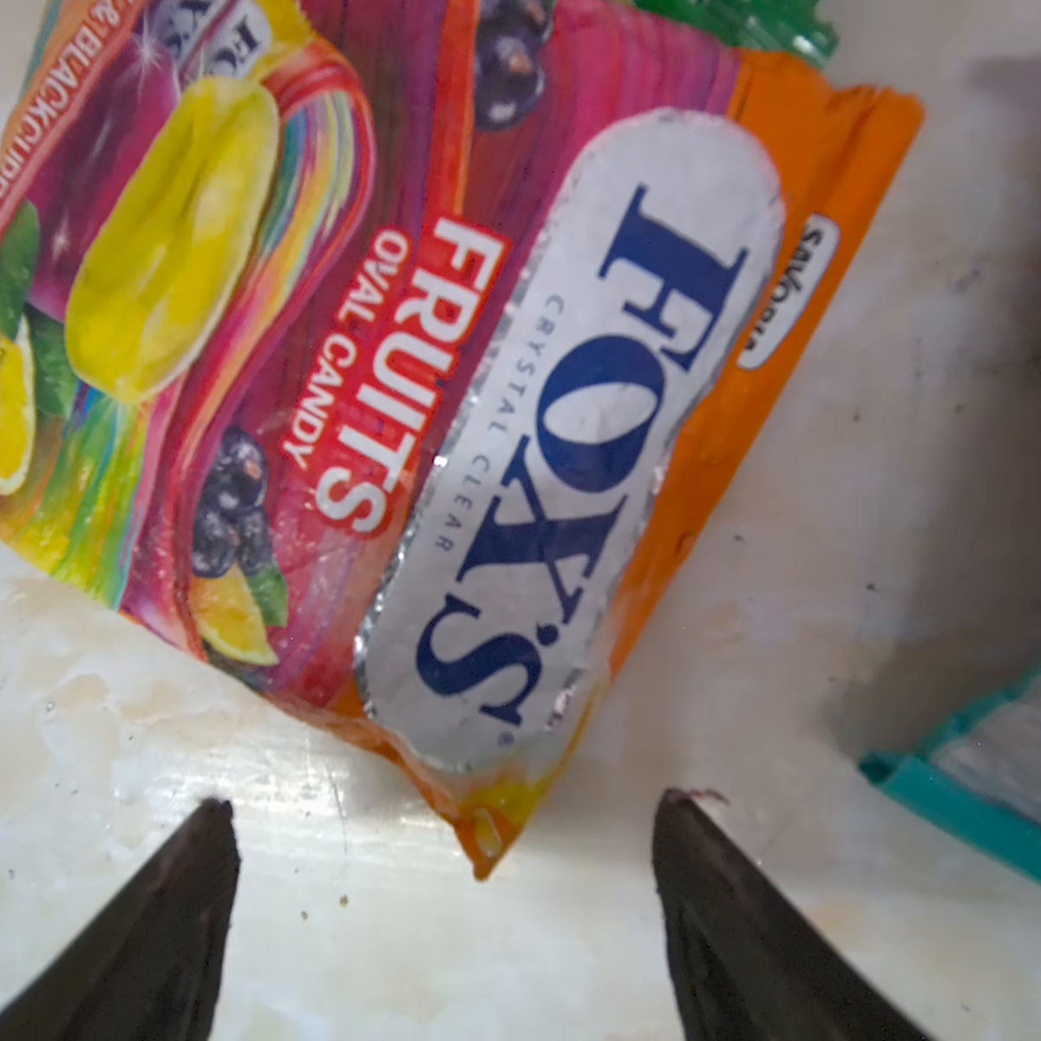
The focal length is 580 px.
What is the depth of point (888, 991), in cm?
10.8
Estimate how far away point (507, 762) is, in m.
0.09
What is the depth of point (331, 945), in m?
0.12
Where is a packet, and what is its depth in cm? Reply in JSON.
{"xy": [351, 363], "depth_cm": 8.6}
